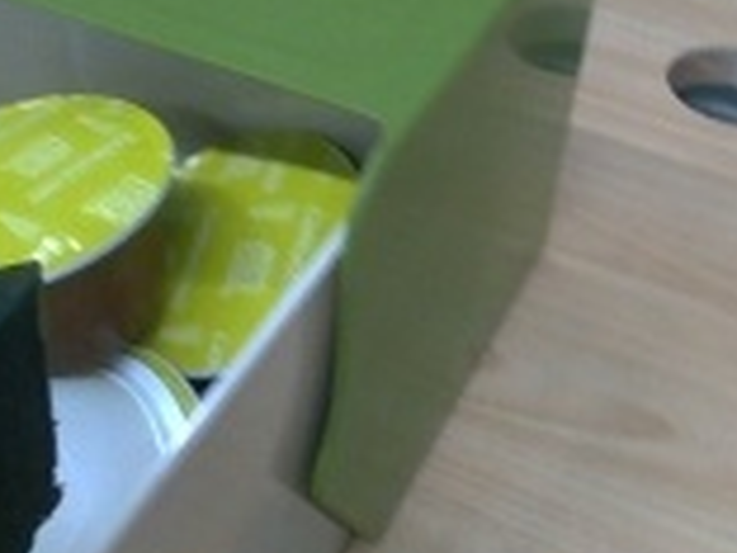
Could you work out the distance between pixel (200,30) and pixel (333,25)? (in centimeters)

2.4

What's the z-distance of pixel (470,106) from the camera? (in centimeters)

18.8

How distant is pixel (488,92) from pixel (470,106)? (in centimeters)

1.0

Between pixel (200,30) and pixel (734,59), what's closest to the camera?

pixel (200,30)

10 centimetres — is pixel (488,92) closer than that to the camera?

No

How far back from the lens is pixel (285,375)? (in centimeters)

15.9

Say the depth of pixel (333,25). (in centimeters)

18.4

